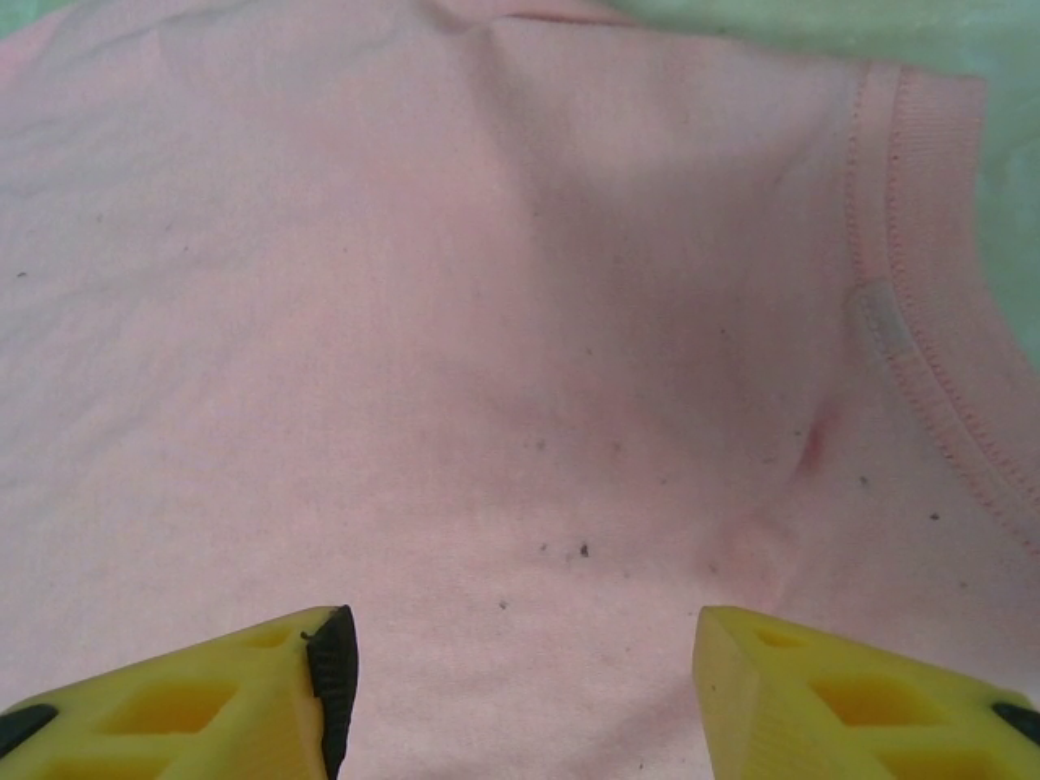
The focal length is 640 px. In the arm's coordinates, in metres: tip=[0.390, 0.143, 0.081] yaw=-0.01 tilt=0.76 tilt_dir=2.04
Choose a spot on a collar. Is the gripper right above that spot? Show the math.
Collar: at (928, 291)
Where the gripper would land: (635, 595)
Offset right in the picture ≈ 0.070 m
Offset up in the picture ≈ 0.068 m
Picture right, in the arm's axes = (cos(yaw), sin(yaw)) = (cos(-0.01), sin(-0.01)) = (1.000, -0.010)
Picture up, in the arm's axes = (-sin(yaw), cos(yaw)) = (0.010, 1.000)
Move = offset right × picture right + offset up × picture up = 0.070 × (1.000, -0.010) + 0.068 × (0.010, 1.000) = (0.071, 0.067) m
Goal = tip + move = (0.390, 0.143) + (0.071, 0.067) = (0.461, 0.210) m
Distance to move = √(0.071² + 0.067²) = 0.098 m
Lined up (within 0.02 m)? 0.098 ≥ 0.02, so no
